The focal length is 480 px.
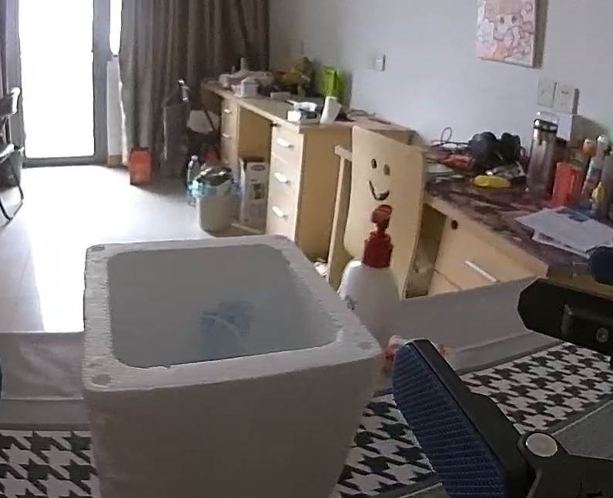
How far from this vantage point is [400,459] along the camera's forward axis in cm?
40.2

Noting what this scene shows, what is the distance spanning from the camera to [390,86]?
7.321ft

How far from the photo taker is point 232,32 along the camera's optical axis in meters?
3.50

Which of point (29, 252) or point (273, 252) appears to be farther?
point (29, 252)

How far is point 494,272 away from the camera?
3.315 ft

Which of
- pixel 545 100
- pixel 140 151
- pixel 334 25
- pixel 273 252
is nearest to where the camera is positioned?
pixel 273 252

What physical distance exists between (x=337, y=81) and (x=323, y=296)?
8.211ft

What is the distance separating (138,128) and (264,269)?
11.191 feet

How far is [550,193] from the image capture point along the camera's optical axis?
1294 millimetres

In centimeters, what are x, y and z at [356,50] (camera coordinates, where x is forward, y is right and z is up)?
(245.4, 31.6, 107.3)

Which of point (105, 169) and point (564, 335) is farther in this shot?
point (105, 169)

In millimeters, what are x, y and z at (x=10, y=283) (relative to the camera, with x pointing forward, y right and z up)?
(1841, -1319, -183)

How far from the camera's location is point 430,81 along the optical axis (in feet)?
6.40

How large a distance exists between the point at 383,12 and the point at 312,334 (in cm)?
224.3

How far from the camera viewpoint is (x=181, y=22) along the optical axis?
10.841 ft

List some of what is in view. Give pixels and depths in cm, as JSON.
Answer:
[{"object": "pale blue cloth", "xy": [222, 328], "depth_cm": 39.2}, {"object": "houndstooth-covered worktop", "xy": [29, 470], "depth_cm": 31.3}]

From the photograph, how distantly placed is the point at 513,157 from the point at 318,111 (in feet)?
3.13

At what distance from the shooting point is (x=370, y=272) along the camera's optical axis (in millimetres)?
419
